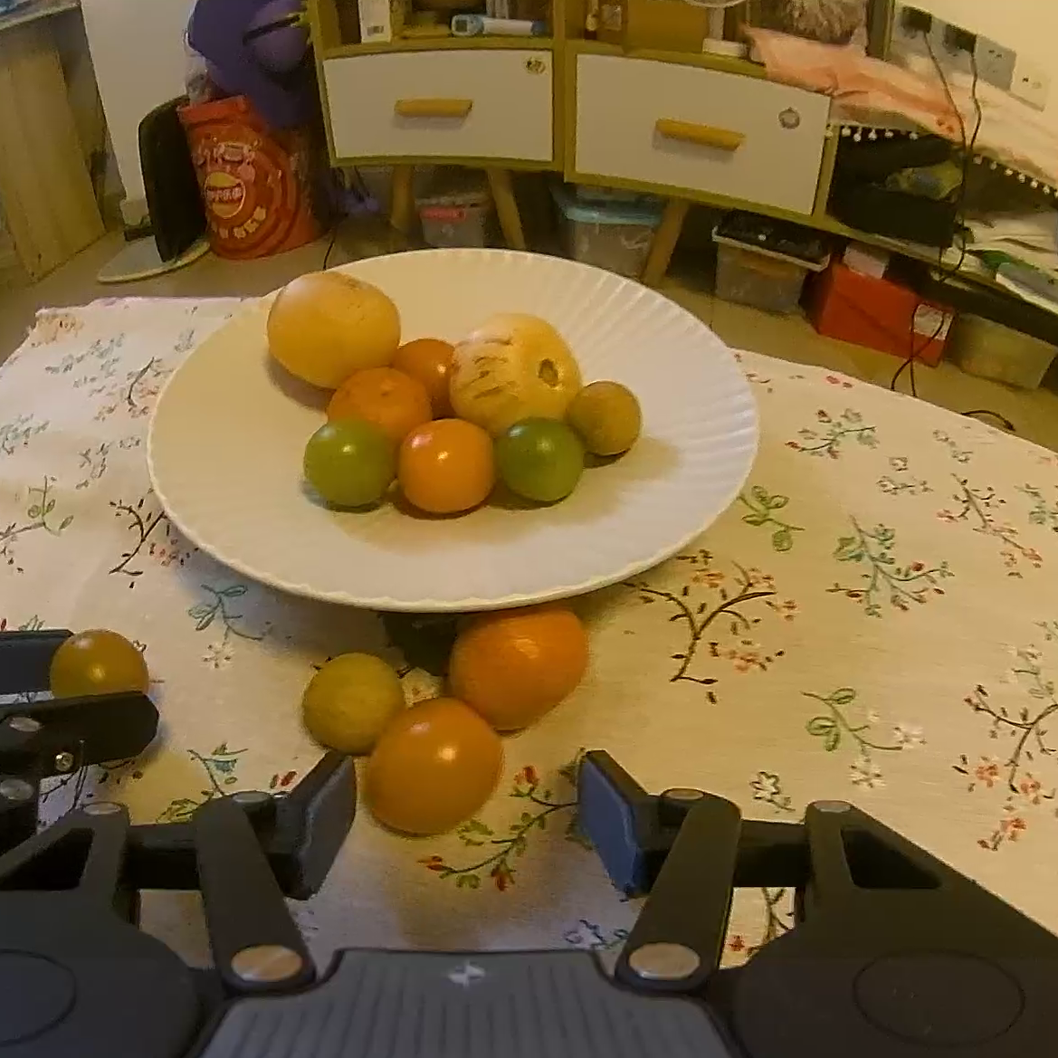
Input: teleop here, will the orange tomato fit between the pads at 48 mm open?
Output: yep
Input: Tell me how far into the scene the white ribbed plate sits, measured from the camera. (in mm)
Output: 181
Input: Tell me the distance from the camera to the yellow-green round fruit. (in mm)
Output: 171
Input: Range to the orange tomato? (in mm)
Output: 152
